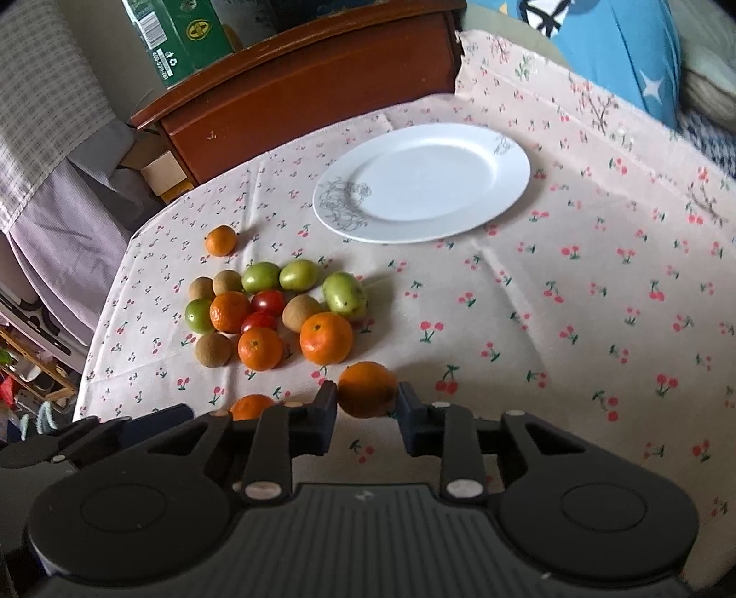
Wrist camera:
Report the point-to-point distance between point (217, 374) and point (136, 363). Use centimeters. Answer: 11.7
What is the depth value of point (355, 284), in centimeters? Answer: 21.8
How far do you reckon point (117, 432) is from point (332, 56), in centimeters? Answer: 47.1
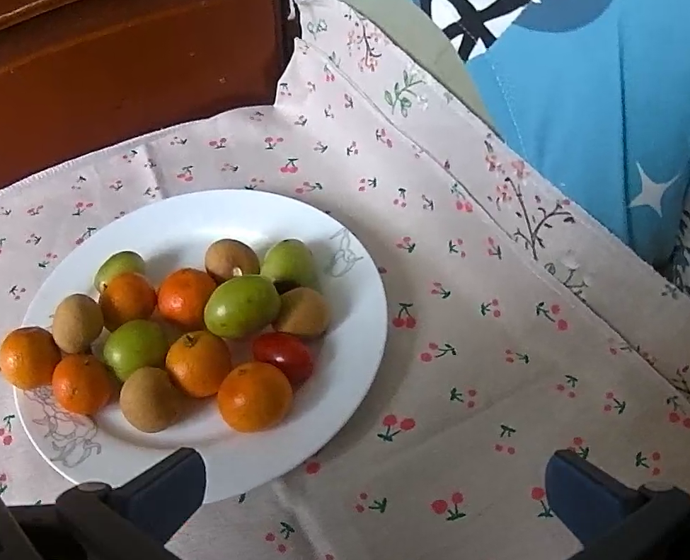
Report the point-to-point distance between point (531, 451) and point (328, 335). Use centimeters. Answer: 11.3
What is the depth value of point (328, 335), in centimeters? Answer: 26.0
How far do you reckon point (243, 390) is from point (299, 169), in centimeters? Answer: 20.3
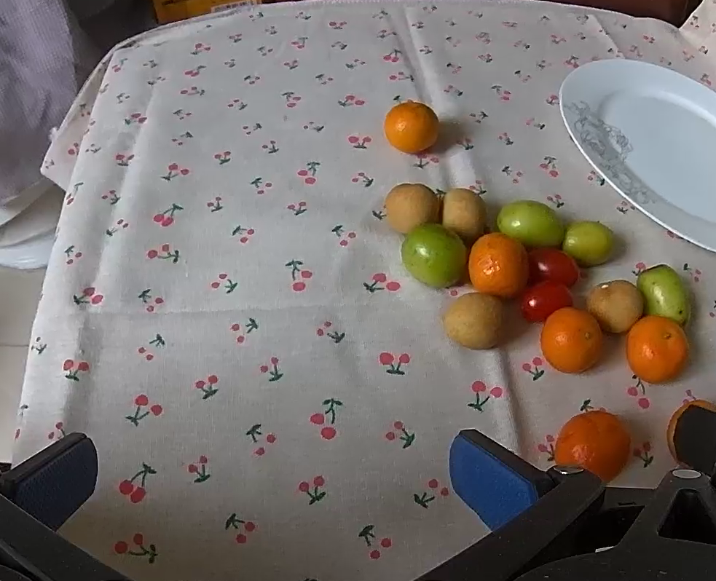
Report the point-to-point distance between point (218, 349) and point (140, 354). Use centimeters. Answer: 3.9
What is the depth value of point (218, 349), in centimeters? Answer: 25.0
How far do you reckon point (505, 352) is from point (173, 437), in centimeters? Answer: 15.7
